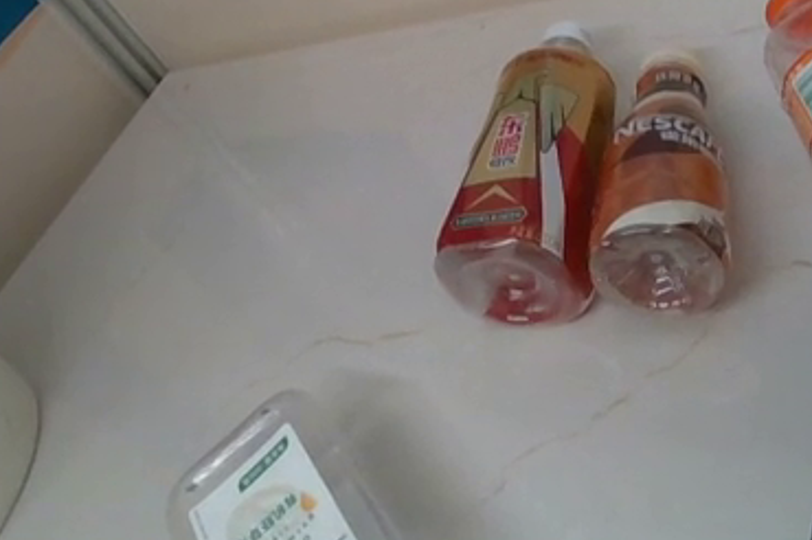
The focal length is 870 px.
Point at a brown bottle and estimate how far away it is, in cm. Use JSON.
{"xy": [659, 242], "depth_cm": 34.4}
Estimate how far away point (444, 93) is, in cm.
59.9
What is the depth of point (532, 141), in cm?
41.2
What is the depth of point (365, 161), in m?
0.593
